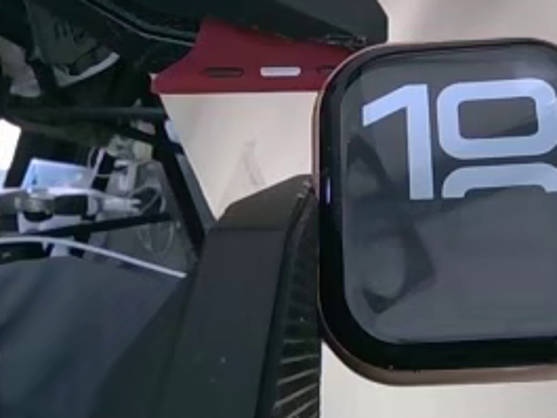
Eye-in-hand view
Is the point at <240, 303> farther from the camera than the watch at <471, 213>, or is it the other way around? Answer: The watch at <471, 213>, I'd say.
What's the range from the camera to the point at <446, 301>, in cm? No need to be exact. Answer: The camera is 9 cm from the point at <446, 301>.
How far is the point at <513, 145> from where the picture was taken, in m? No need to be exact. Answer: About 0.09 m.
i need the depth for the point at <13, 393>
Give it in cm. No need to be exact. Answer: Roughly 79 cm.
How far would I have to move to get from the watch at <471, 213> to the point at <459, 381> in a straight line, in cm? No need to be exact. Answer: I'd say 2 cm.
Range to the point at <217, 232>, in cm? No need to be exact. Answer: About 8 cm.
